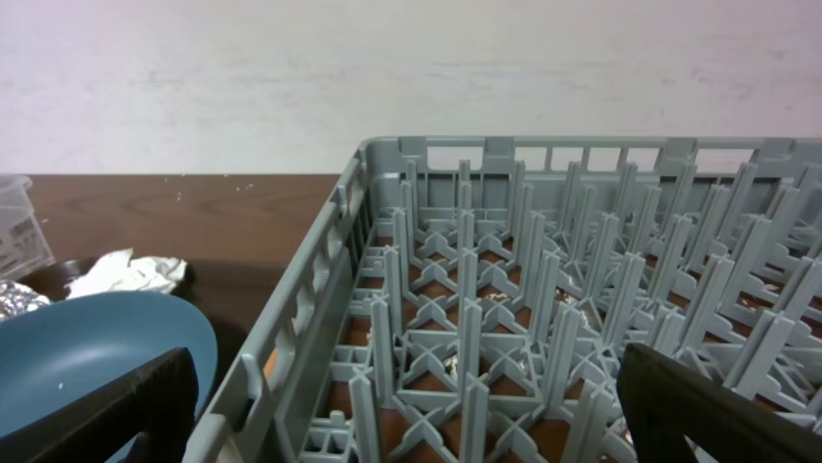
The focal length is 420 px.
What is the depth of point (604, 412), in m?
0.183
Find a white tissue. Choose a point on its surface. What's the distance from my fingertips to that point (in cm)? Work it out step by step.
Where the fingertips would meet: pixel (406, 382), depth: about 9.5 cm
White tissue: pixel (118, 274), depth: about 38.1 cm
Forward = object depth - fingertip depth = 38.1 - 9.5 = 28.6 cm
Right of the fingertips: about -26.6 cm
Down from the fingertips: about 0.7 cm
Distance = sqrt(forward^2 + right^2 + down^2) = sqrt(28.6^2 + (-26.6)^2 + 0.7^2) = 39.1 cm
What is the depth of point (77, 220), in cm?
52.6
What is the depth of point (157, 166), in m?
0.649
